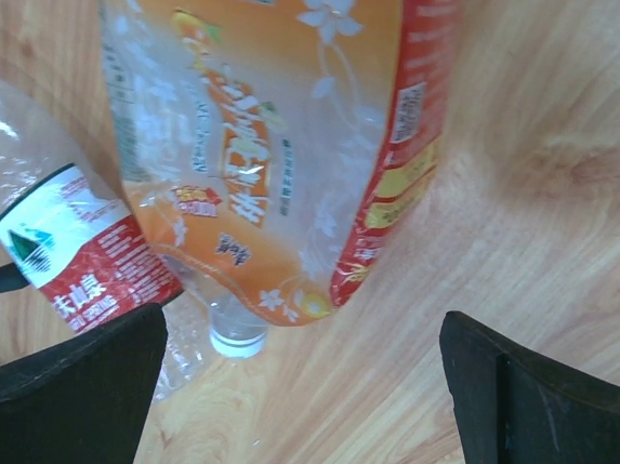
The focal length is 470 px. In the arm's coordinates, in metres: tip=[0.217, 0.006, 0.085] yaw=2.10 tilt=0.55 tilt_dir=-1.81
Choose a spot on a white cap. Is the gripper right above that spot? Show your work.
White cap: pixel (237, 348)
Spot straight below the gripper: (327, 281)
Gap right in the image ≈ -0.057 m
Gap up in the image ≈ -0.064 m
Image right, in the arm's axes = (cos(yaw), sin(yaw)) = (cos(2.10), sin(2.10)) = (-0.505, 0.863)
Image up, in the arm's axes = (-sin(yaw), cos(yaw)) = (-0.863, -0.505)
Move = gap right × image right + gap up × image up = -0.057 × (-0.505, 0.863) + (-0.064) × (-0.863, -0.505) = (0.084, -0.017) m
Goal = tip + move = (0.217, 0.006) + (0.084, -0.017) = (0.301, -0.011) m
Length of the move = √(0.084² + (-0.017)²) = 0.086 m
Lined up (within 0.02 m)? 0.086 ≥ 0.02, so no
